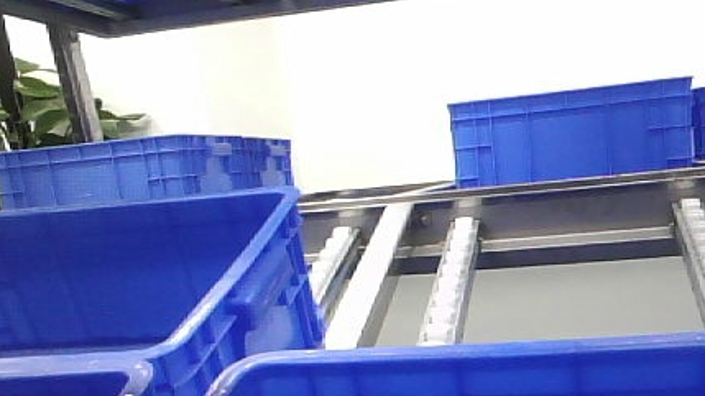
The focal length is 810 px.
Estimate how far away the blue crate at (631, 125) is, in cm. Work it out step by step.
True size: about 42.6 cm
Edge pixels: (455, 147), (690, 121)
Apparent size = sqrt((690 - 455)^2 + (147 - 121)^2) = 236 px
Depth = focal length * true size / apparent size = 810 * 42.6 / 236 = 146.2 cm
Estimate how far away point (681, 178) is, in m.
1.11
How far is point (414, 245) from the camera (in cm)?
117.0
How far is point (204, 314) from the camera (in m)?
0.58
